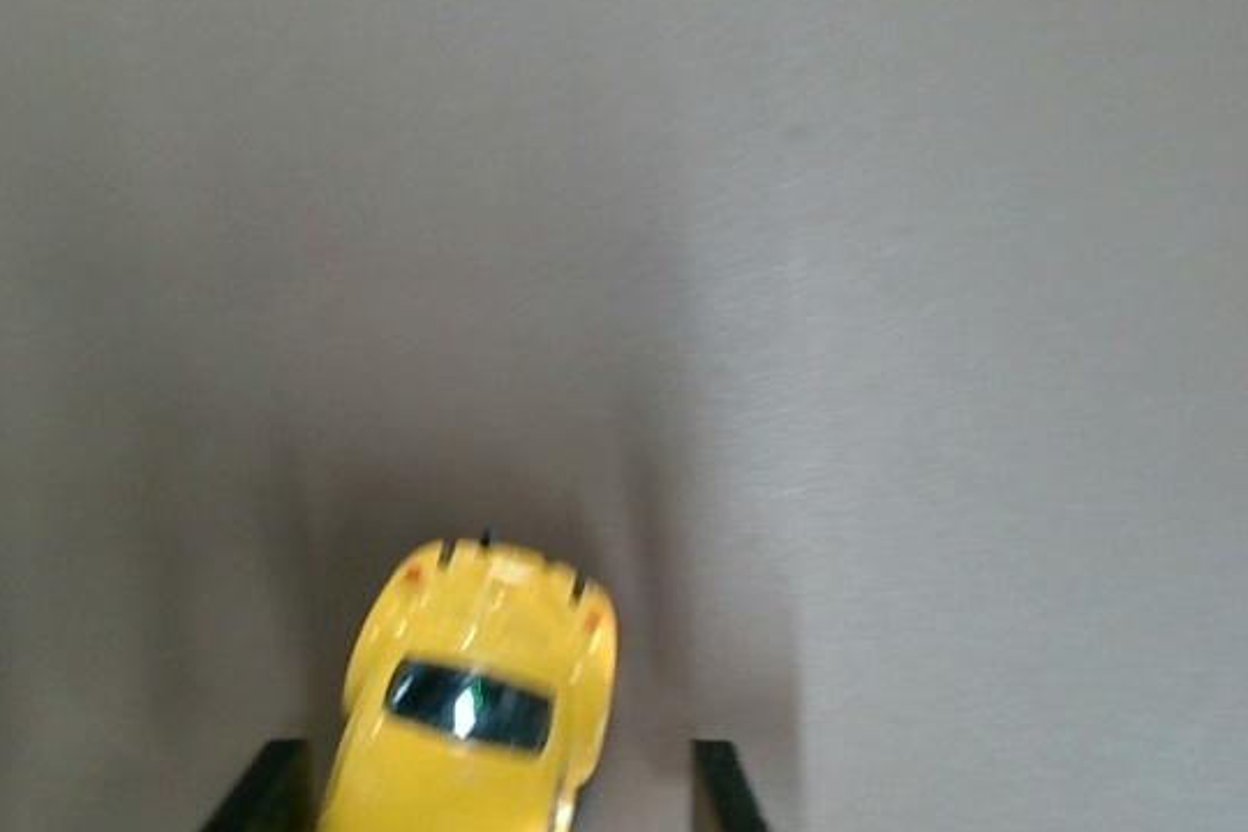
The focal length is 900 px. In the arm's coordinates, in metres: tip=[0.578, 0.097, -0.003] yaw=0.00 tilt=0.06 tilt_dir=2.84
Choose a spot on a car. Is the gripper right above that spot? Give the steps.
Car: at (479, 687)
Going straight down, the gripper lands at: (498, 776)
Error right in the picture ≈ 0.001 m
Error up in the picture ≈ 0.027 m
Picture right, in the arm's axes = (cos(yaw), sin(yaw)) = (cos(0.00), sin(0.00)) = (1.000, 0.000)
Picture up, in the arm's axes = (-sin(yaw), cos(yaw)) = (0.000, 1.000)
Move = error right · picture right + error up · picture up = 0.001 · (1.000, 0.000) + 0.027 · (0.000, 1.000) = (0.001, 0.027) m
Target = tip + move = (0.578, 0.097) + (0.001, 0.027) = (0.579, 0.124) m
Distance to move = √(0.001² + 0.027²) = 0.027 m
Lined up (within 0.02 m)? 0.027 ≥ 0.02, so no
